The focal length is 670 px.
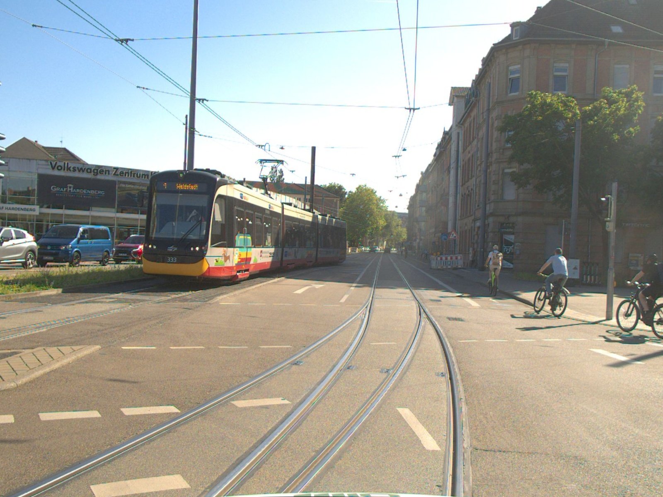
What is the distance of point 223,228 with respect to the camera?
68.0 ft

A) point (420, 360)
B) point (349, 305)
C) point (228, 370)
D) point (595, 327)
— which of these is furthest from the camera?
point (349, 305)

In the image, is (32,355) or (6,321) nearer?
(32,355)

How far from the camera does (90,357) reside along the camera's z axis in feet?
27.8

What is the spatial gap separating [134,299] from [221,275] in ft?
12.1

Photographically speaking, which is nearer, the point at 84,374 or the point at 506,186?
the point at 84,374

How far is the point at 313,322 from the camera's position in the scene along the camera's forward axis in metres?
14.0

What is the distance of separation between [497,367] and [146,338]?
5447 millimetres

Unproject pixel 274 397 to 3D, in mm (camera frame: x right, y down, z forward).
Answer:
(-602, 1498, 7029)

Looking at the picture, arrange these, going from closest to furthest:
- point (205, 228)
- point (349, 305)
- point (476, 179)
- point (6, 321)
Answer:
point (6, 321)
point (349, 305)
point (205, 228)
point (476, 179)

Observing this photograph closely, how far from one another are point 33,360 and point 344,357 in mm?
4264

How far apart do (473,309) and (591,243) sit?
98.5 feet

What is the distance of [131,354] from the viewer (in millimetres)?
9102

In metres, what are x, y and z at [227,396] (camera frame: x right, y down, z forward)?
(-1.11, 1.50, 7.08)

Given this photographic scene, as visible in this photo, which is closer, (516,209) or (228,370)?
(228,370)

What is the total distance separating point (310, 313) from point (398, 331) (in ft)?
10.2

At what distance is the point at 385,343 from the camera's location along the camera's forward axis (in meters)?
11.5

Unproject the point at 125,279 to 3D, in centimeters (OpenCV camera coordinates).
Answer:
(-672, 98, 2163)

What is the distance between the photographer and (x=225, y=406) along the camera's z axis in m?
6.59

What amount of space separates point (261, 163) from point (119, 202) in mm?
27767

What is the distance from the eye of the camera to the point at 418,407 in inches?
275

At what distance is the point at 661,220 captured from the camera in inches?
1544

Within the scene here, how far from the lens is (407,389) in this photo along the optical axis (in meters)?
7.71
